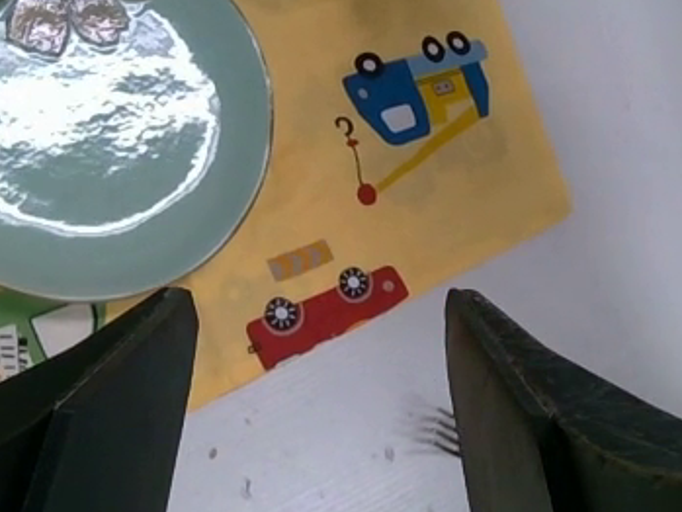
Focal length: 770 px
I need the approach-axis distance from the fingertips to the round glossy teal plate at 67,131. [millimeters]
Around 193 millimeters
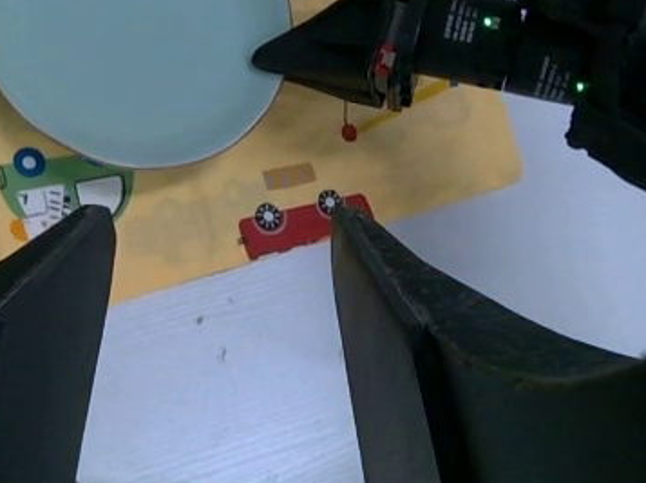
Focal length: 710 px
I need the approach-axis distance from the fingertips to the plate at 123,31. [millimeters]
Around 259 millimeters
